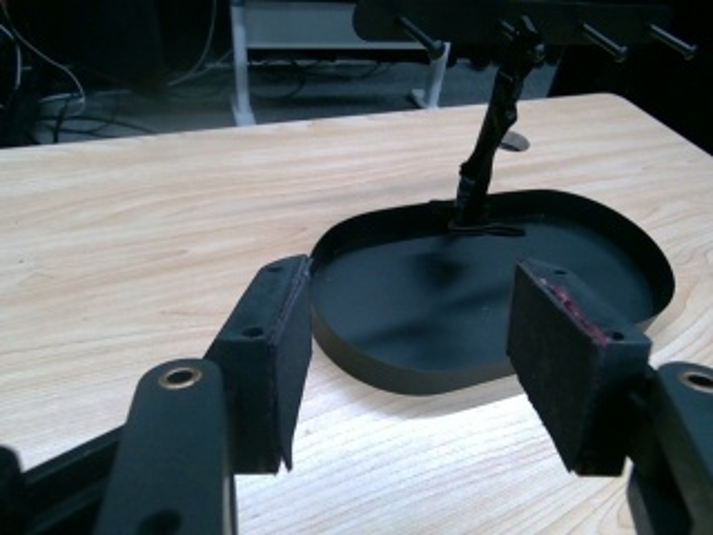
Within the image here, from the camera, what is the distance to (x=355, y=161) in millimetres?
491

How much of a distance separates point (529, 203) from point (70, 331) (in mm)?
381

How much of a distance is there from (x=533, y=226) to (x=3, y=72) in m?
1.72

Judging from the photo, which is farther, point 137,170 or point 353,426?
point 137,170

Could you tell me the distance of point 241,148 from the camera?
486 millimetres

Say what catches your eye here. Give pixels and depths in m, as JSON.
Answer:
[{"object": "black oval tray", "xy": [384, 368], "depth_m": 0.295}]

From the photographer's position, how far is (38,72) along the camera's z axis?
162.0 centimetres

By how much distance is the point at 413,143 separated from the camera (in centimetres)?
53.0

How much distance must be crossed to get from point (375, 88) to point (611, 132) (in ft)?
5.22

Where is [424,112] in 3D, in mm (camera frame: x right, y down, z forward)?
(83, -188, 583)

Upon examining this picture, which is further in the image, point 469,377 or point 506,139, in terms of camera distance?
point 506,139

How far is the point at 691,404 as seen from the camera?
0.202 ft

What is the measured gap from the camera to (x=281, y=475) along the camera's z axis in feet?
0.88

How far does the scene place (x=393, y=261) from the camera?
1.280 ft

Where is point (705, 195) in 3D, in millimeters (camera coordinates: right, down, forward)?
(384, -80, 521)

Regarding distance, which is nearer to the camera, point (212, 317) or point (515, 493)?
point (515, 493)

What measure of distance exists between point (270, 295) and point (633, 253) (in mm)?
422

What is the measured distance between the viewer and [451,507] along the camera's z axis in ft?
0.87
